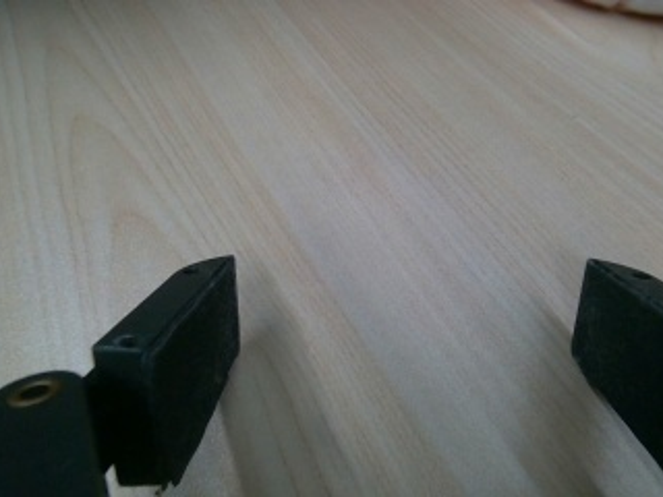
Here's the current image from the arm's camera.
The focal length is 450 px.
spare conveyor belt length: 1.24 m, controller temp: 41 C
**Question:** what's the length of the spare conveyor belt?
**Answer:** The spare conveyor belt is 1.24 m long.

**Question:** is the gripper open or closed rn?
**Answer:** It's open, with a wide gap between the fingers.

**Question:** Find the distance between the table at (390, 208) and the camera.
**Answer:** 0.121 m

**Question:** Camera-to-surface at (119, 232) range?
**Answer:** 0.124 m

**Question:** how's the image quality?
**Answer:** soft, a bit grainy, dim lighting

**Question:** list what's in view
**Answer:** two black gripper fingers, a wood-grain surface, part of a pale object at the top right edge

